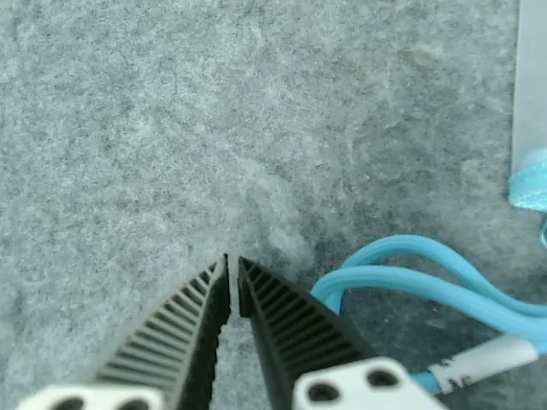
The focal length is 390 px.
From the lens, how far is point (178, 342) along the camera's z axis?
86mm

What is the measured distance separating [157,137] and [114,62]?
0.156 feet

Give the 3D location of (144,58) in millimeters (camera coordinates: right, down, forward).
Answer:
(-61, -71, 185)

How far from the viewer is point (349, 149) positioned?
160 mm

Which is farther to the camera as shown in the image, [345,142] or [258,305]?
[345,142]

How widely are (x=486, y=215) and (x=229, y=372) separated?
0.113 m

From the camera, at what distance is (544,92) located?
158mm

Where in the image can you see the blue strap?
[411, 278]

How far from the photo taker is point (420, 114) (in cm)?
16.1

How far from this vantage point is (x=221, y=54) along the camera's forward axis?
0.592 ft

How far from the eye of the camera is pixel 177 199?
163 mm

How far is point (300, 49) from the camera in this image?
0.176 metres

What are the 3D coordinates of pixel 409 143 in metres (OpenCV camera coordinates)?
(0.056, -0.026, 0.158)

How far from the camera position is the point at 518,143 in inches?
6.04

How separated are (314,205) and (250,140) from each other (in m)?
0.040

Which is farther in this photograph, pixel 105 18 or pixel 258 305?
pixel 105 18

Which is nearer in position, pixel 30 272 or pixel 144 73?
pixel 30 272
